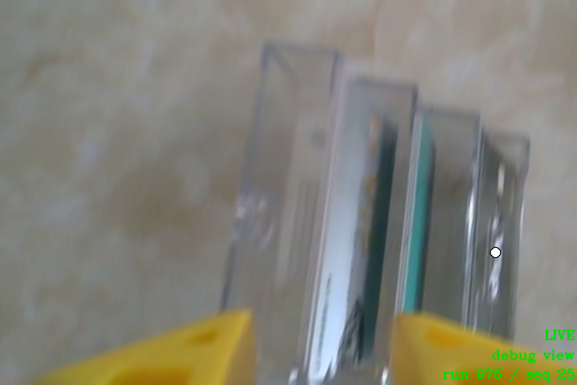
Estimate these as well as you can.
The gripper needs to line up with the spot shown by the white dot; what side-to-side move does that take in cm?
6.3 centimetres to the right
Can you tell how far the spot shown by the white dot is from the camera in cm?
18.3 centimetres
